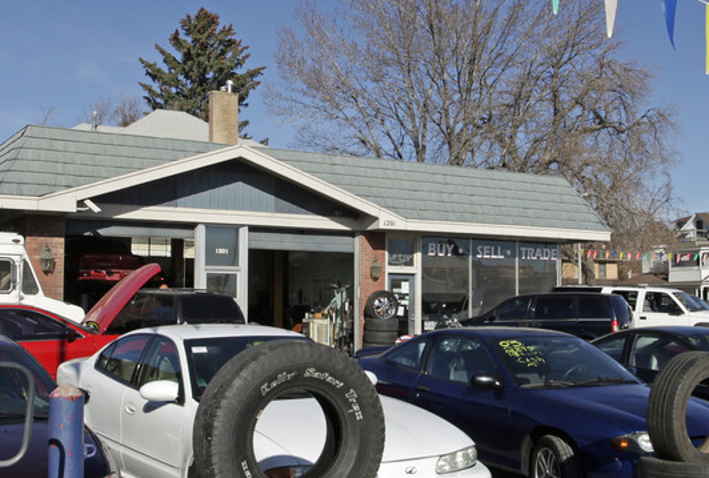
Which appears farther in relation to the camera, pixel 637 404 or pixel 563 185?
pixel 563 185

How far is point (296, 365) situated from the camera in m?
3.27

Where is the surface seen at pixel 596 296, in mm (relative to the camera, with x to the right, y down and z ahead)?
(4849, 1173, 17474)

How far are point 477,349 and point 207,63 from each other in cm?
4937

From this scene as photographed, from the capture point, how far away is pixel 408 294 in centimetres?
1975

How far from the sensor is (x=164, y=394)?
18.3ft

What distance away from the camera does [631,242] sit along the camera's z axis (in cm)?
3604

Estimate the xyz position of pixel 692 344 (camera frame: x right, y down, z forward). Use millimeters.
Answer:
(3712, 1174, 9647)

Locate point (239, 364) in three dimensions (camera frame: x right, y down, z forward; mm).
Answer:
(-451, 490, 3238)

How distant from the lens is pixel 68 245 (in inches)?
710

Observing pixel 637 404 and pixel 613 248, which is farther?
pixel 613 248

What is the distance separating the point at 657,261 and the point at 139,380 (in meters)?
56.5

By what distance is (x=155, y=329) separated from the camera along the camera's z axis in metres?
6.87

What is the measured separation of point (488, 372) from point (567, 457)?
1.26 metres

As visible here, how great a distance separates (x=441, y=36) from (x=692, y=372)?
31428 millimetres

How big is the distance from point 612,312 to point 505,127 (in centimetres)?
1948

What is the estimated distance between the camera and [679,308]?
19.6 metres

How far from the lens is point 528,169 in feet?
117

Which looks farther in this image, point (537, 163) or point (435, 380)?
point (537, 163)

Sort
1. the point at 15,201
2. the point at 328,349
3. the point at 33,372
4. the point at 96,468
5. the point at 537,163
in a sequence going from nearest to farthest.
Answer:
1. the point at 328,349
2. the point at 96,468
3. the point at 33,372
4. the point at 15,201
5. the point at 537,163

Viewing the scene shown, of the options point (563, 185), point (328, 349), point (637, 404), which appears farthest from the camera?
point (563, 185)

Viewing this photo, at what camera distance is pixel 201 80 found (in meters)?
54.7

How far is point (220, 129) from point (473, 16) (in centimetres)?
1870
